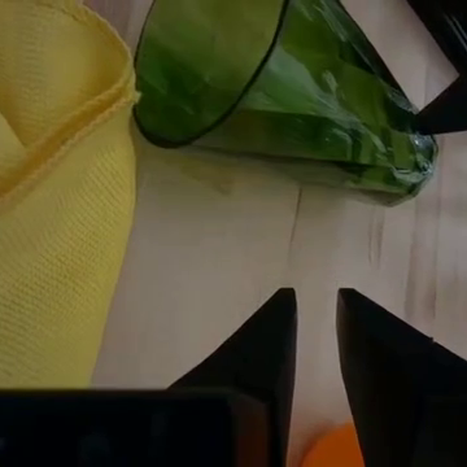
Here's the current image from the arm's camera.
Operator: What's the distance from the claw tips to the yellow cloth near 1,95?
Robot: 101 millimetres.
